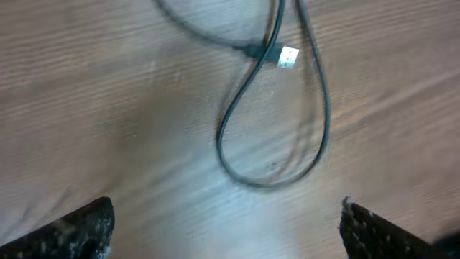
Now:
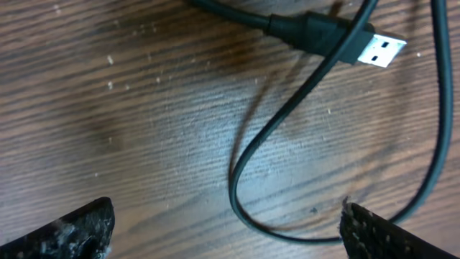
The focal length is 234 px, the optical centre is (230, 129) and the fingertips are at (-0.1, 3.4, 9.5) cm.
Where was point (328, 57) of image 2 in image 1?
[260, 60]
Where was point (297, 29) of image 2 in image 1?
[246, 48]
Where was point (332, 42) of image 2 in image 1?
[264, 51]
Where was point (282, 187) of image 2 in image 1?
[251, 145]
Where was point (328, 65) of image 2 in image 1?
[260, 63]
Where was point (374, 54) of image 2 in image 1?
[286, 56]
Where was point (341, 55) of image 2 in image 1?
[266, 57]
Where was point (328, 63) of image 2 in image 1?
[260, 62]
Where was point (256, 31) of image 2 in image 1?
[228, 48]
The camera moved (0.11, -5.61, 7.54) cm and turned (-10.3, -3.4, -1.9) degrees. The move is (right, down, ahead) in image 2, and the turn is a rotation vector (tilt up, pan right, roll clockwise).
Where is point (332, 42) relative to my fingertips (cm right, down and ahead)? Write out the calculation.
In image 1: (264, 51)
Lens distortion: small
With the camera's turn undone = (264, 51) rotated by (10.3, 3.4, 1.9) degrees = (285, 1)
Shift in x = 285 - 332 = -47 px
Pixels from centre = 285 - 230 = 55 px
Depth = (focal length * move right - pixels from centre * move ahead) / shift = (234 * 0.11 - 55 * 7.54) / (-47) = (25.74 - 414.7) / (-47) = -388.96 / (-47) = 8.3 cm
Right of the camera = (x - centre x) * depth / focal length = (332 - 230) * 8.3 / 234 = 3.6 cm
Down from the camera = (y - centre y) * depth / focal length = (42 - 129) * 8.3 / 234 = -3.1 cm
Offset = (right, down, depth) - fingertips = (3.6, -3.1, 8.3) - (-0.1, 3.4, 9.5) = (3.7, -6.5, -1.2) cm
Between the fingers? no
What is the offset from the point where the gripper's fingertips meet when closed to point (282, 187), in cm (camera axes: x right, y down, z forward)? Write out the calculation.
In image 1: (251, 145)
Lens distortion: small
With the camera's turn undone = (251, 145) rotated by (10.3, 3.4, 1.9) degrees = (265, 104)
Shift in y = 104 - 187 = -83 px
Pixels from centre = 104 - 129 = -25 px
Depth = (focal length * move down - pixels from centre * move ahead) / shift = (234 * (-5.61) - (-25) * 7.54) / (-83) = (-1312.74 - (-188.5)) / (-83) = -1124.24 / (-83) = 13.5 cm
Right of the camera = (x - centre x) * depth / focal length = (282 - 230) * 13.5 / 234 = 3.0 cm
Down from the camera = (y - centre y) * depth / focal length = (187 - 129) * 13.5 / 234 = 3.3 cm
Offset = (right, down, depth) - fingertips = (3.0, 3.3, 13.5) - (-0.1, 3.4, 9.5) = (3.1, -0.1, 4.0) cm
Between the fingers? no
